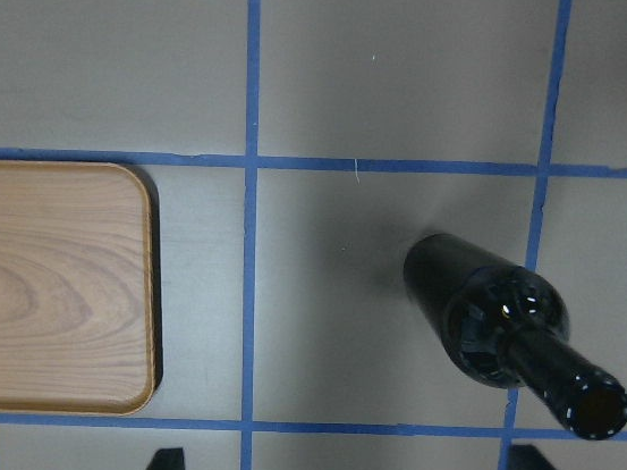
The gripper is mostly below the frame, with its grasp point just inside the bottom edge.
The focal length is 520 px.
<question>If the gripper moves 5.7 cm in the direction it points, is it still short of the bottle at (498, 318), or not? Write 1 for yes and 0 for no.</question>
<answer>1</answer>
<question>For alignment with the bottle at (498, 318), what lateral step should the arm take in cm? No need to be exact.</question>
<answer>9 to the right</answer>
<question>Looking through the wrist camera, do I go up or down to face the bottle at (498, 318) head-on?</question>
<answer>up</answer>
